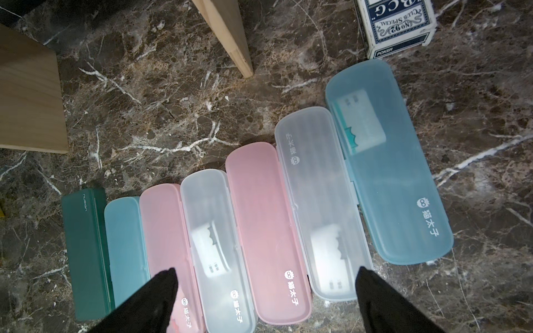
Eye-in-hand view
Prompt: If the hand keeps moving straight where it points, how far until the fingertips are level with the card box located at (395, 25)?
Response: 0.195 m more.

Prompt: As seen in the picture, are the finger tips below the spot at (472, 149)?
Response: Yes.

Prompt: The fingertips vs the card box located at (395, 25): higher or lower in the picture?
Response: In the picture, the fingertips appear lower than the card box located at (395, 25).

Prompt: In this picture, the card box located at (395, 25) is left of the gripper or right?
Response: Right for the card box located at (395, 25).

